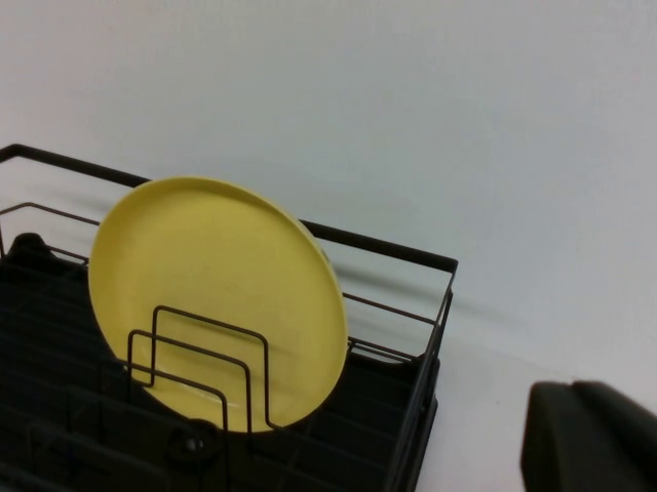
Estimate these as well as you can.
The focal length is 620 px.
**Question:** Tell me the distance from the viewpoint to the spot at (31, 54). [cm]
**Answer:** About 62.2 cm.

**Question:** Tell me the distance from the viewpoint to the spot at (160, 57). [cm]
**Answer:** About 57.5 cm.

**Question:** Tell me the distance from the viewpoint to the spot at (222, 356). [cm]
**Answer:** About 46.3 cm.

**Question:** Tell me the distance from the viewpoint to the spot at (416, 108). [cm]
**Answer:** About 51.3 cm.

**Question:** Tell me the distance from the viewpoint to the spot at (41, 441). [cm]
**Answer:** About 41.0 cm.

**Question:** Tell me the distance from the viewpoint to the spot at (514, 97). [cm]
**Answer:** About 48.1 cm.

